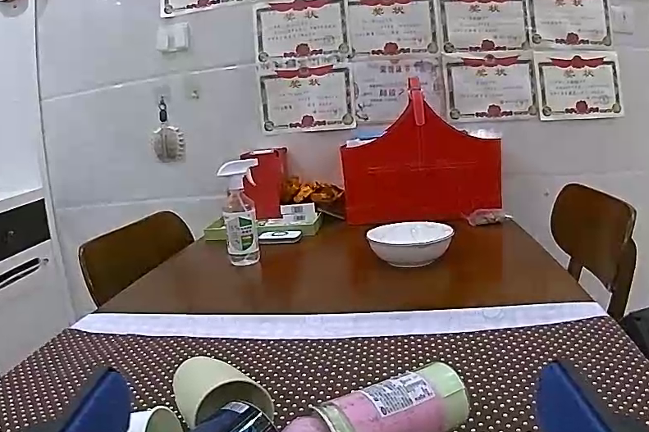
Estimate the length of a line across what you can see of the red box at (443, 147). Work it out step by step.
Actual size ≈ 41.2 cm
Edge pixels: (341, 154), (500, 144)
Size in the image = sqrt((500 - 341)^2 + (154 - 144)^2) = 159 px
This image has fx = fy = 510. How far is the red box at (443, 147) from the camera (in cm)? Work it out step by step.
Depth = focal length * actual size / size in the image = 510 * 41.2 / 159 = 132.2 cm
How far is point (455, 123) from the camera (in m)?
1.42
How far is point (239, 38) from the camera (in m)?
1.44
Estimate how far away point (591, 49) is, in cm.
131.9
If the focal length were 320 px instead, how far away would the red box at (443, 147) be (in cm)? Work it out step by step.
Depth = focal length * actual size / size in the image = 320 * 41.2 / 159 = 82.9 cm
